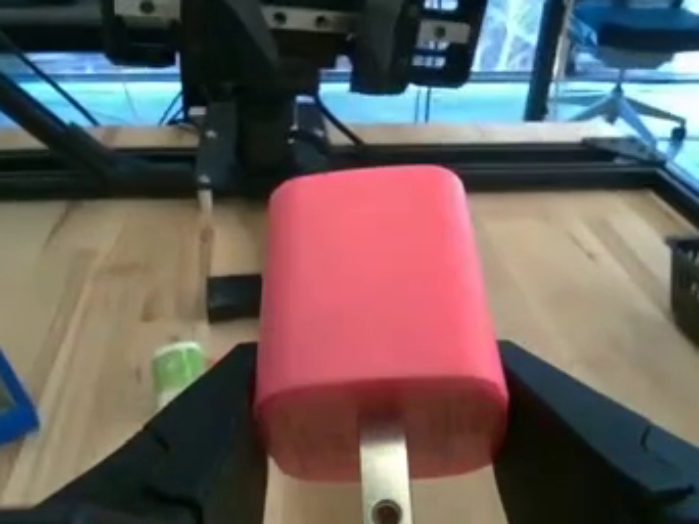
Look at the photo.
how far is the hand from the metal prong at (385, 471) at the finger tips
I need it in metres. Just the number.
0.029
